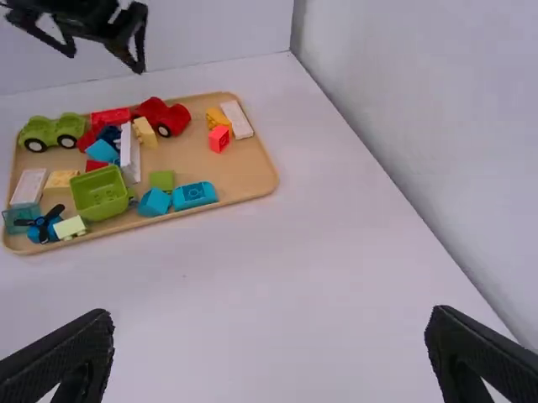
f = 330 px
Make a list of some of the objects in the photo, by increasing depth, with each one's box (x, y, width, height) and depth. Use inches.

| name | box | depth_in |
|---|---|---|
| yellow toy block | [53, 216, 34, 25] | 16.2 |
| blue toy helicopter | [13, 204, 52, 40] | 16.3 |
| blue toy block | [2, 203, 39, 32] | 17.3 |
| blue toy block | [137, 187, 34, 30] | 17.6 |
| white toy block | [9, 169, 38, 38] | 18.3 |
| blue toy block | [172, 181, 47, 30] | 18.3 |
| yellow toy block | [44, 170, 35, 22] | 18.5 |
| green toy block | [150, 170, 25, 24] | 18.7 |
| white toy block | [120, 122, 21, 62] | 19.0 |
| red toy block | [86, 160, 22, 13] | 19.0 |
| blue toy block | [86, 139, 33, 25] | 19.6 |
| green toy car | [18, 113, 68, 40] | 20.4 |
| red toy block | [76, 123, 29, 30] | 20.7 |
| red toy block | [208, 125, 21, 29] | 20.7 |
| wooden tray | [3, 92, 275, 162] | 20.7 |
| yellow toy block | [133, 117, 25, 32] | 21.0 |
| red toy car | [131, 97, 60, 41] | 21.6 |
| yellow toy block | [206, 107, 27, 32] | 22.0 |
| white toy block | [220, 100, 34, 39] | 22.4 |
| red toy block | [91, 107, 40, 18] | 22.7 |

